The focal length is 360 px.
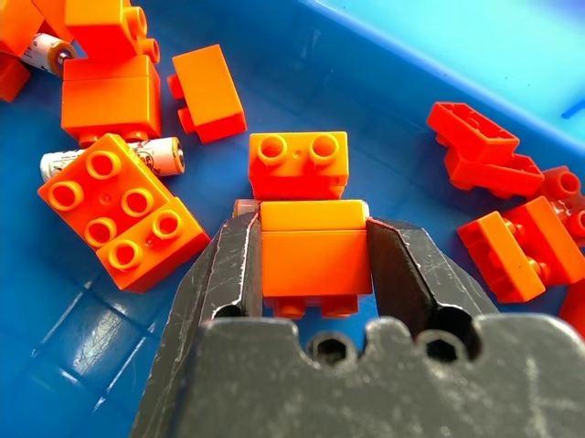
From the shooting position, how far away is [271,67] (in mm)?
157

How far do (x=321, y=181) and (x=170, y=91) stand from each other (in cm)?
7.6

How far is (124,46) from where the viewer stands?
12.9cm

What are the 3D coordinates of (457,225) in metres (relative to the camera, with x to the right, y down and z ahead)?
(0.067, 0.004, 0.143)

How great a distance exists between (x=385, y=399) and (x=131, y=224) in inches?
3.91

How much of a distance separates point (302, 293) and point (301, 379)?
0.184 feet

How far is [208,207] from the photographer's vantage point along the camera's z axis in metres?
0.137

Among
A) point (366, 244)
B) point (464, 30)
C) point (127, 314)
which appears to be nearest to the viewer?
point (366, 244)

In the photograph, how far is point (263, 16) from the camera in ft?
0.534

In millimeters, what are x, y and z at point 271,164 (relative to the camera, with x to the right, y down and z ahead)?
(-6, -16, 114)

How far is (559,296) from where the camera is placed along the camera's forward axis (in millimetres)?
135

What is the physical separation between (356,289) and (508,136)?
0.083 metres

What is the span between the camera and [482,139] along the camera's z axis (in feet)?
0.415

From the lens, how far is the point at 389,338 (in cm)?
5.0

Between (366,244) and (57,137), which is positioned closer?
(366,244)

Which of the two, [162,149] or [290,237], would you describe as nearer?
[290,237]

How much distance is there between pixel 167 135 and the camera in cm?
14.2

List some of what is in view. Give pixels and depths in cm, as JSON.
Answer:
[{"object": "orange brick", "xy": [316, 252], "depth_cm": 10.3}]
